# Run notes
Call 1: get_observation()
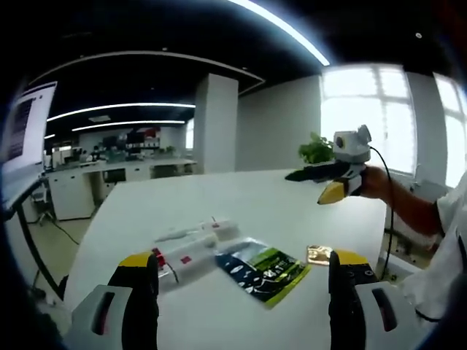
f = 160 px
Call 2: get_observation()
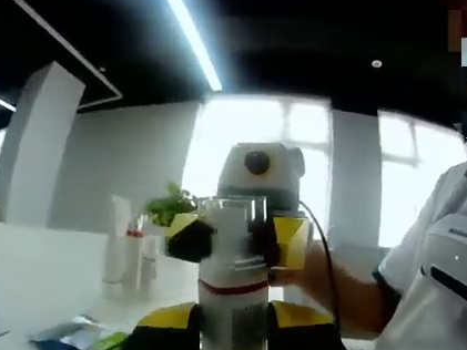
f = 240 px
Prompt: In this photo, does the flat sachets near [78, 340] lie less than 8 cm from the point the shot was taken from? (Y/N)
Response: N.

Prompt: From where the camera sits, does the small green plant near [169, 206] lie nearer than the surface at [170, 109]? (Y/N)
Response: Y.

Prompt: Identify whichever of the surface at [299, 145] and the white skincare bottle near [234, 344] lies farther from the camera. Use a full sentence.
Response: Comparing how far the surface at [299, 145] and the white skincare bottle near [234, 344] are from the camera, the farther is the surface at [299, 145].

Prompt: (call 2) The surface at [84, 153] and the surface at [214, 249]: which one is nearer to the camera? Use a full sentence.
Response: The nearer to the camera, of the surface at [84, 153] and the surface at [214, 249], is the surface at [214, 249].

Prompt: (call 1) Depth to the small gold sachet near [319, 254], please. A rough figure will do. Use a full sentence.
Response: Relative to the camera, the small gold sachet near [319, 254] sits at a depth of 26 cm.

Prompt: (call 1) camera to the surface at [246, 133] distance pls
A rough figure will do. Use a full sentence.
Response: The surface at [246, 133] has a depth from the camera of 379 cm.

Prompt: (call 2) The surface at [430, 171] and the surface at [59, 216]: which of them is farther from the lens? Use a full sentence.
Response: Between the surface at [430, 171] and the surface at [59, 216], the greater distance from the camera belongs to the surface at [59, 216].

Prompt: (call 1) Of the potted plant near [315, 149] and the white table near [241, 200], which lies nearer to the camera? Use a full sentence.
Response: Of the potted plant near [315, 149] and the white table near [241, 200], the shallower in depth is the white table.

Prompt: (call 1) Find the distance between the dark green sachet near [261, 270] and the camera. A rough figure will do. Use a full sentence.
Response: The estimated depth of the dark green sachet near [261, 270] from the camera is 23 cm.

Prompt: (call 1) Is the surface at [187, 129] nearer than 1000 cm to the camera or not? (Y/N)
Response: Y.

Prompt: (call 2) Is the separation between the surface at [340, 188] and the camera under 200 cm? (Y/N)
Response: N.

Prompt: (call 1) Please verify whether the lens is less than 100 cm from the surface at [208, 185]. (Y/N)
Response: Y.

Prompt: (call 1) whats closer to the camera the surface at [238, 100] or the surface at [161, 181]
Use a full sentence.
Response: Between the surface at [238, 100] and the surface at [161, 181], the one closer to the camera is the surface at [161, 181].

